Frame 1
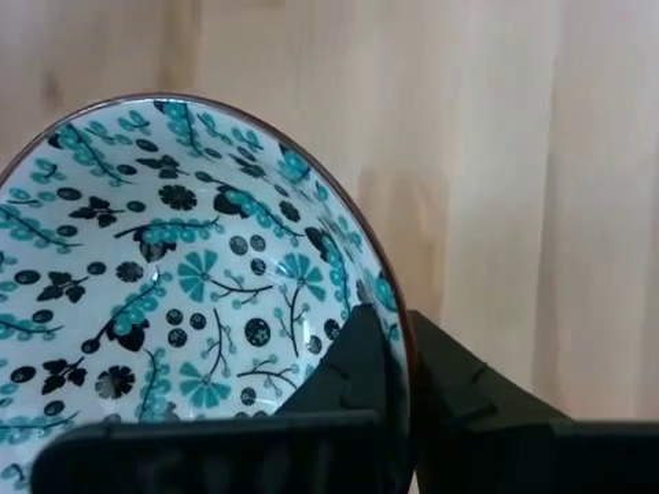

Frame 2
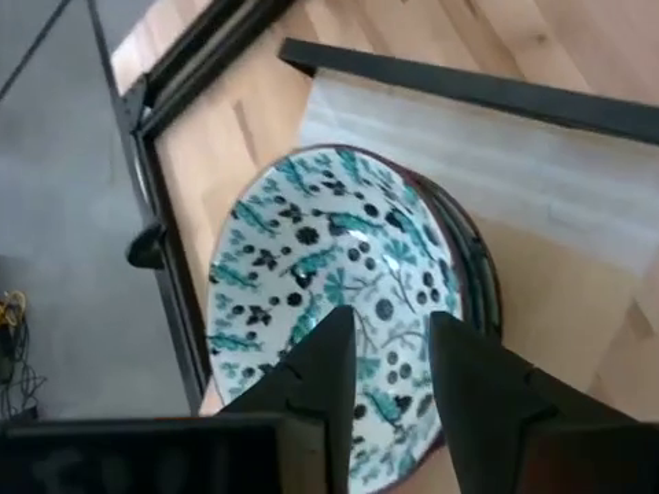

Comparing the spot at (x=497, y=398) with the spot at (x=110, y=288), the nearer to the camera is the spot at (x=497, y=398).
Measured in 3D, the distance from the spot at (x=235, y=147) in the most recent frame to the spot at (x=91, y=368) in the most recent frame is 2037 millimetres.
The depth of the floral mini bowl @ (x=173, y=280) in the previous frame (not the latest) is 156 millimetres.
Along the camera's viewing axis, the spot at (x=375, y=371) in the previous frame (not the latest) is 71 millimetres out.
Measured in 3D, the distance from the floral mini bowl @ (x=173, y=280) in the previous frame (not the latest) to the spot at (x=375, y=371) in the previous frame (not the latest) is 105 millimetres.
